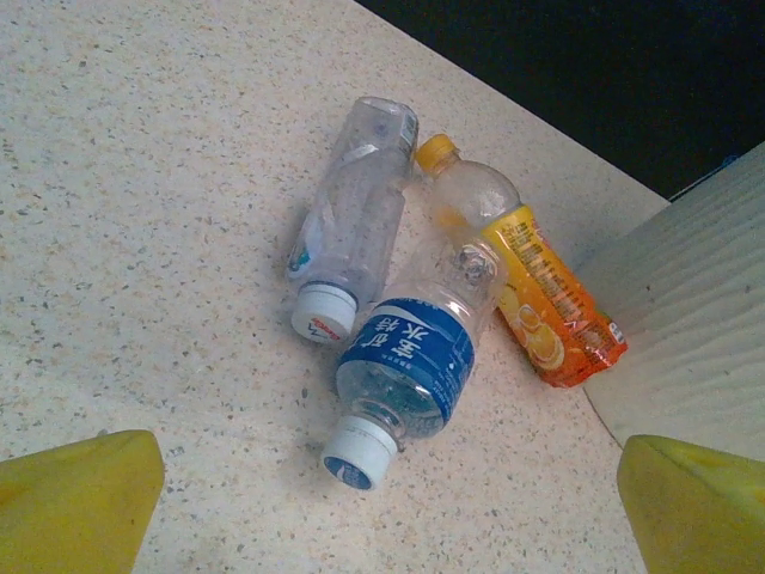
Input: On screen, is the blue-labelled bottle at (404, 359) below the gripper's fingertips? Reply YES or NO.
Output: NO
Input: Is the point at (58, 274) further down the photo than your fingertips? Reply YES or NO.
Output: NO
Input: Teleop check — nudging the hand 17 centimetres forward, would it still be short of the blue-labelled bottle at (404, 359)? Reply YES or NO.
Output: NO
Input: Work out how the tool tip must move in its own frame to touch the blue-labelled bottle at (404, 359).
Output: right by 0.7 centimetres; down by 5.7 centimetres; forward by 11.2 centimetres
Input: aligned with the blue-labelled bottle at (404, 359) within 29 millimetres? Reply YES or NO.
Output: NO
